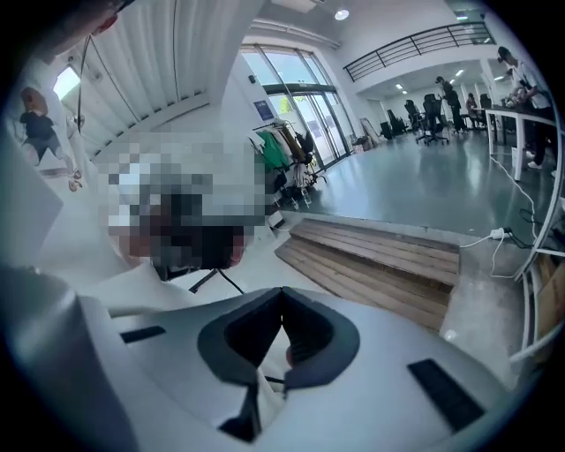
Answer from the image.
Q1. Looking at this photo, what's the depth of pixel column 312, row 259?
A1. 136.9 centimetres

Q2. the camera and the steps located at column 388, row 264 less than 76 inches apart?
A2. Yes

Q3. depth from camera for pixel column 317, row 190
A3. 261.6 centimetres

